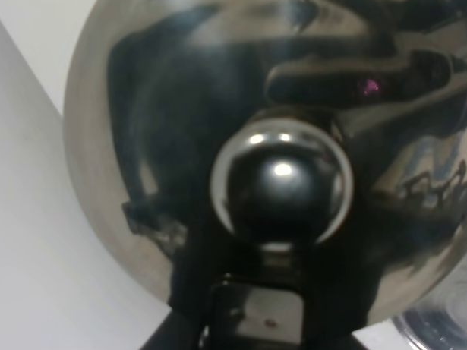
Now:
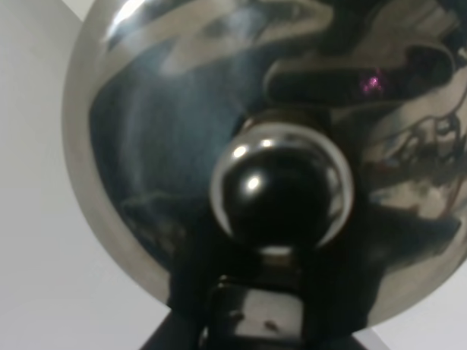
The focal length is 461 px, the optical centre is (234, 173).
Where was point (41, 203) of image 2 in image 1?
out of view
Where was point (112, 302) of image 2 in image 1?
out of view
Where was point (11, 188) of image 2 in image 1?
out of view
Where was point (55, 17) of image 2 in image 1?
out of view
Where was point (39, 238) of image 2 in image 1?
out of view
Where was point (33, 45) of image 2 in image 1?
out of view
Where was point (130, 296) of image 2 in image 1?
out of view
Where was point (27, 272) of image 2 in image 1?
out of view
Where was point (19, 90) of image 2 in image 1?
out of view
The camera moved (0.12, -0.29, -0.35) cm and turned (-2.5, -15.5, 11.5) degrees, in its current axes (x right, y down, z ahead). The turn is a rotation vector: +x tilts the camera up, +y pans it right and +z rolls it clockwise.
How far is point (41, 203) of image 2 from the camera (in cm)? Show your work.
In image 1: out of view, so can't triangulate
Estimated depth ≈ 38.9 cm
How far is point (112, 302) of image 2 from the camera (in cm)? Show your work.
In image 1: out of view, so can't triangulate
Estimated depth ≈ 41.1 cm
